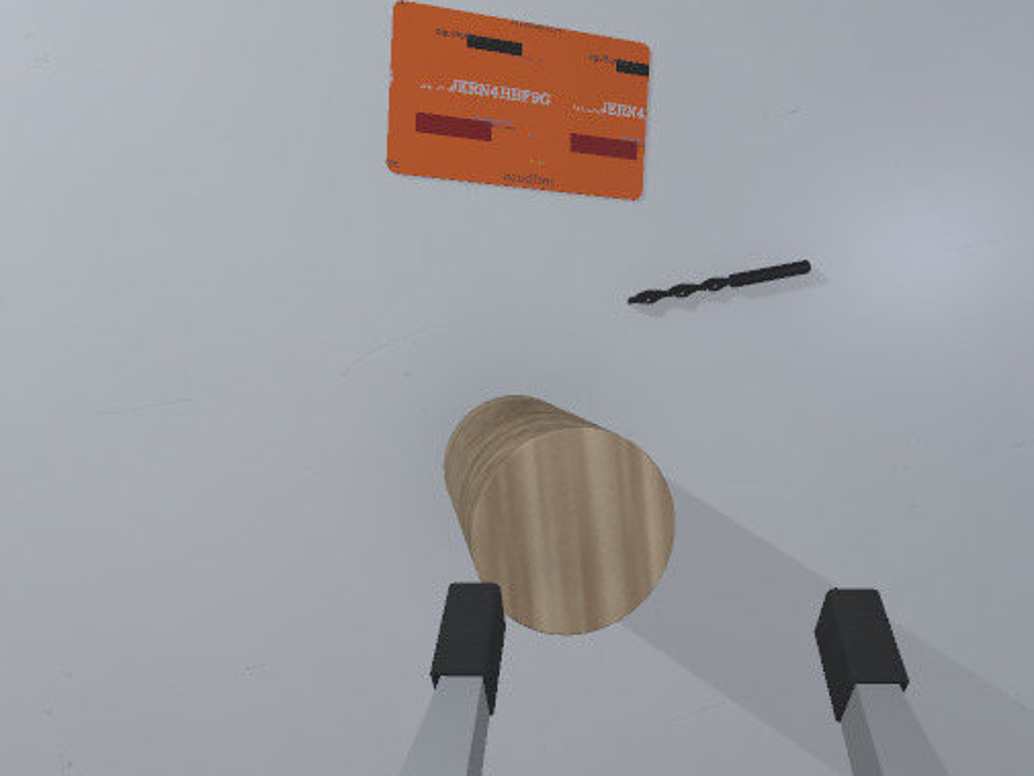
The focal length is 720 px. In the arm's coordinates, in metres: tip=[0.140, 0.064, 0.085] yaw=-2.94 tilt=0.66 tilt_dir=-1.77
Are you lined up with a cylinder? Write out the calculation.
Cylinder: at (557, 514)
Spot straight below the gripper: (615, 561)
Offset right in the picture ≈ -0.013 m
Offset up in the picture ≈ 0.012 m
Picture right, in the arm's axes = (cos(yaw), sin(yaw)) = (cos(-2.94), sin(-2.94)) = (-0.980, -0.200)
Picture up, in the arm's axes = (-sin(yaw), cos(yaw)) = (0.200, -0.980)
Move = offset right × picture right + offset up × picture up = -0.013 × (-0.980, -0.200) + 0.012 × (0.200, -0.980) = (0.015, -0.009) m
Goal = tip + move = (0.140, 0.064) + (0.015, -0.009) = (0.155, 0.055) m
Length of the move = √(0.015² + (-0.009)²) = 0.017 m
Lined up (within 0.02 m)? 0.017 < 0.02, so yes
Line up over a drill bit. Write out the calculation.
Drill bit: at (723, 281)
Spot straight below the gripper: (615, 561)
Offset right in the picture ≈ 0.066 m
Offset up in the picture ≈ 0.071 m
Picture right, in the arm's axes = (cos(yaw), sin(yaw)) = (cos(-2.94), sin(-2.94)) = (-0.980, -0.200)
Picture up, in the arm's axes = (-sin(yaw), cos(yaw)) = (0.200, -0.980)
Move = offset right × picture right + offset up × picture up = 0.066 × (-0.980, -0.200) + 0.071 × (0.200, -0.980) = (-0.050, -0.083) m
Goal = tip + move = (0.140, 0.064) + (-0.050, -0.083) = (0.090, -0.019) m
Length of the move = √((-0.050)² + (-0.083)²) = 0.097 m
Lined up to begin with (within 0.02 m)? 0.097 ≥ 0.02, so no
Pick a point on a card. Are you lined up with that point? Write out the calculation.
Card: at (514, 103)
Spot straight below the gripper: (615, 561)
Offset right in the picture ≈ -0.010 m
Offset up in the picture ≈ 0.128 m
Picture right, in the arm's axes = (cos(yaw), sin(yaw)) = (cos(-2.94), sin(-2.94)) = (-0.980, -0.200)
Picture up, in the arm's axes = (-sin(yaw), cos(yaw)) = (0.200, -0.980)
Move = offset right × picture right + offset up × picture up = -0.010 × (-0.980, -0.200) + 0.128 × (0.200, -0.980) = (0.035, -0.123) m
Goal = tip + move = (0.140, 0.064) + (0.035, -0.123) = (0.175, -0.059) m
Length of the move = √(0.035² + (-0.123)²) = 0.128 m
Lined up (within 0.02 m)? 0.128 ≥ 0.02, so no
